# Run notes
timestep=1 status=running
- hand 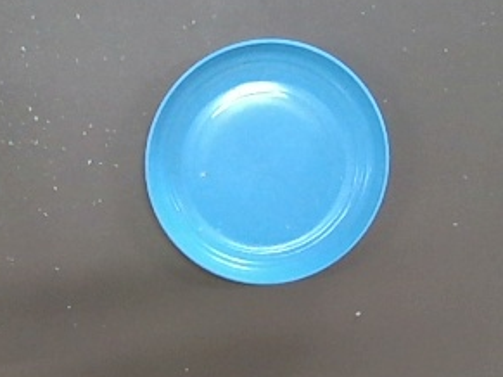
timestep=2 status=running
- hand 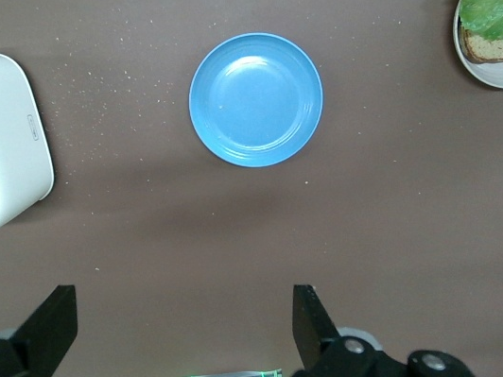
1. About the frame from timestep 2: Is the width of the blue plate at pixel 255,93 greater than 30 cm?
no
